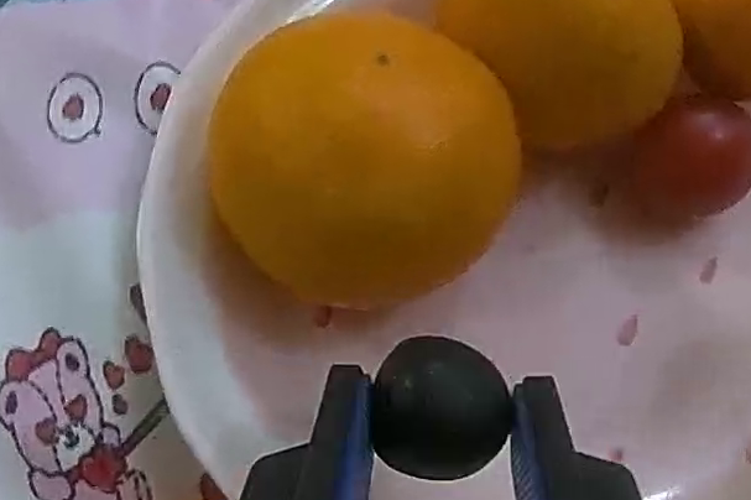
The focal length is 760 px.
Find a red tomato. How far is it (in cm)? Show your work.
Location: (697, 156)
Edge pixels: (694, 97), (694, 219)
Apparent size = 219 − 97 = 122 px
True size ≈ 3.1 cm
Distance from the camera = focal length × true size ÷ apparent size = 760 × 3.1 ÷ 122 = 19.3 cm
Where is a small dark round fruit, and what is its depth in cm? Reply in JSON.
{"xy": [441, 430], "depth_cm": 11.0}
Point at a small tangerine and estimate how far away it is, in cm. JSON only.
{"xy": [734, 16], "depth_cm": 17.6}
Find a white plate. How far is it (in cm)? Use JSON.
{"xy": [693, 387], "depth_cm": 17.9}
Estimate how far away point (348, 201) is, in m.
0.140
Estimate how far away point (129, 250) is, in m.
0.161
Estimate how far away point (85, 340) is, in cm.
15.2
